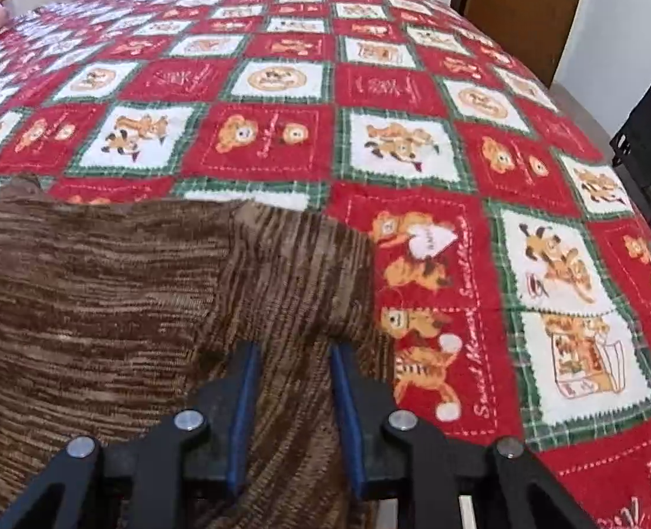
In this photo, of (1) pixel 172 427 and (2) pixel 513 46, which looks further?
(2) pixel 513 46

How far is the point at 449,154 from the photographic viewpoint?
9.21 inches

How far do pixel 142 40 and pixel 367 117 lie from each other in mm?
326

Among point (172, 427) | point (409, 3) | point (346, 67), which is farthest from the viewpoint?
point (409, 3)

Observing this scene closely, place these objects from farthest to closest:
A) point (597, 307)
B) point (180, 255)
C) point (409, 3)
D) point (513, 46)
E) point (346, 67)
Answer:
point (513, 46) → point (409, 3) → point (346, 67) → point (597, 307) → point (180, 255)

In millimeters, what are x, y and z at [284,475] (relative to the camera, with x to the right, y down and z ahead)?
(-10, 58, 86)

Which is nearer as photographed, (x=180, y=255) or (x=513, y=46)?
(x=180, y=255)

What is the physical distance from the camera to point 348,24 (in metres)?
0.408

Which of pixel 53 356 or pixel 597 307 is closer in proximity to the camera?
pixel 53 356

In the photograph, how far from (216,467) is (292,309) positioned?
60 millimetres

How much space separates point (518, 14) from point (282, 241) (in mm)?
2354

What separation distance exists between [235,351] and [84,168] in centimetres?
19.8

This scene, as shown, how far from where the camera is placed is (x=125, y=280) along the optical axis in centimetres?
12.1

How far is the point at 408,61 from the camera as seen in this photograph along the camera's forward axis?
33.8cm

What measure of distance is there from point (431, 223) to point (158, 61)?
0.320m

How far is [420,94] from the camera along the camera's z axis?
288mm

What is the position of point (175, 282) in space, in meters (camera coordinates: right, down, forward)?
(-0.053, 0.007, 0.120)

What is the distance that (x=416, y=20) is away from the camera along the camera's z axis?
45.6 cm

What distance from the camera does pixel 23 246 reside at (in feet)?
0.359

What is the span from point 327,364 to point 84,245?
109 millimetres

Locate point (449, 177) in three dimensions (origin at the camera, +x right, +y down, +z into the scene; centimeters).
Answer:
(8.1, -5.6, 21.9)

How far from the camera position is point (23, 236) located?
0.112 m

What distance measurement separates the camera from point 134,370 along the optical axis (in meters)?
0.102
